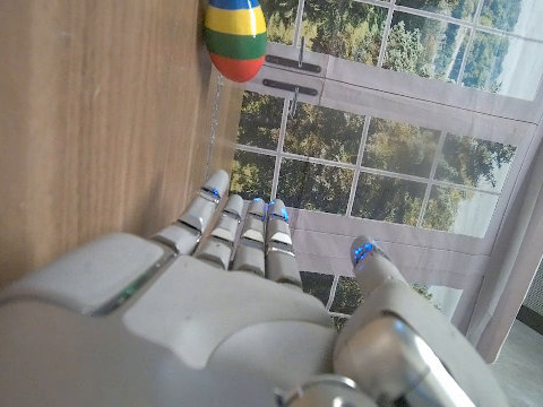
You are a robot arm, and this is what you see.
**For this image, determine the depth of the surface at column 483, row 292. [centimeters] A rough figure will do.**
That's 69 centimeters.

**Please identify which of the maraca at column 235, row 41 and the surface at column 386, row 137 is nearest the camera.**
The maraca at column 235, row 41, by the look of it.

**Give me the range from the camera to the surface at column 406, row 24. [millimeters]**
Maybe 558 millimeters.

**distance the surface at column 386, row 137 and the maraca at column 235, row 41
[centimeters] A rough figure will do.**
Somewhere around 49 centimeters.

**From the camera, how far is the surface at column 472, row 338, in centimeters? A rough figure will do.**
It's 72 centimeters away.

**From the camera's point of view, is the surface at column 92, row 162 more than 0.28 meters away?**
no

